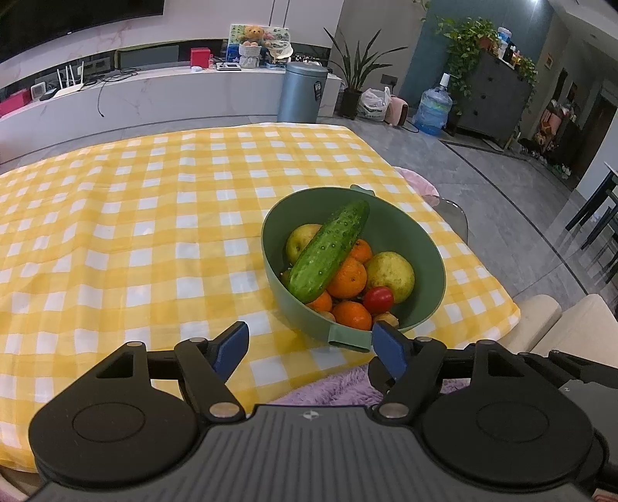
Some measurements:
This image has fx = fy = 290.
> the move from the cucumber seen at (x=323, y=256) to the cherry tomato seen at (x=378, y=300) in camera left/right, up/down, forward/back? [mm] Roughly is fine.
56 to the right, 43 down and 30 forward
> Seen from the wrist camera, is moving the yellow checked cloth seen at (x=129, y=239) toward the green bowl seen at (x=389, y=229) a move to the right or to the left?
right
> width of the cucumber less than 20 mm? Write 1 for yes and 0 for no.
0
